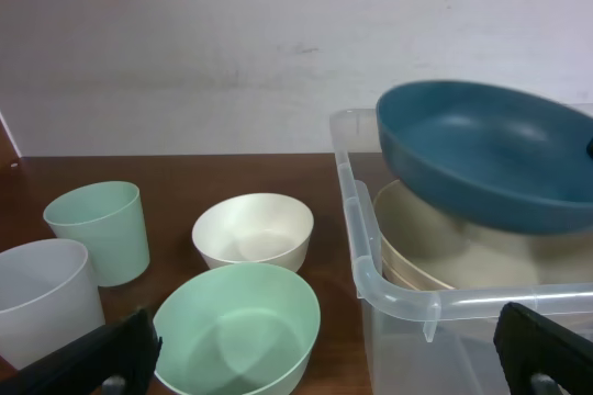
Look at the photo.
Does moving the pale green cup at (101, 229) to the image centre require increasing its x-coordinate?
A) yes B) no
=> A
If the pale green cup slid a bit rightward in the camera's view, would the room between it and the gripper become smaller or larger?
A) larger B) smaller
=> B
